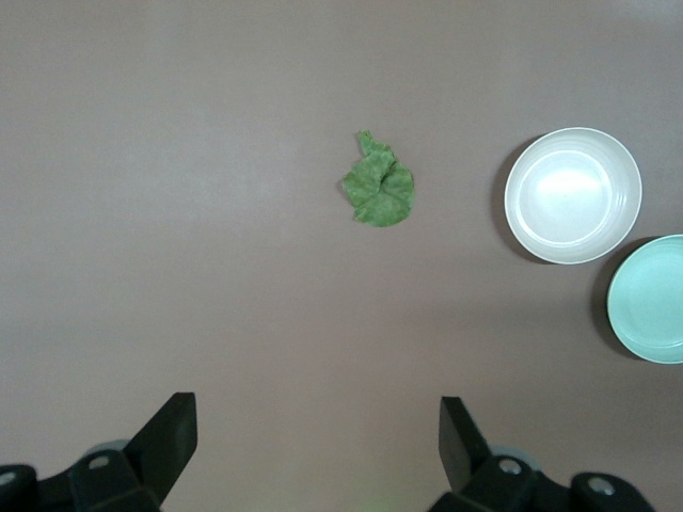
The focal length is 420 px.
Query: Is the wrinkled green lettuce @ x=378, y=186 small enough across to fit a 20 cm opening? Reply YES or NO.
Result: YES
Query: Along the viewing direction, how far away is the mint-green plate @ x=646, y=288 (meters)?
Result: 0.632 m
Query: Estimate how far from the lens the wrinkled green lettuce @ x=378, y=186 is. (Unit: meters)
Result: 0.619 m
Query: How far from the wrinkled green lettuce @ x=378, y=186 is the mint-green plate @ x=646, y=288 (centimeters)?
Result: 44.3 cm
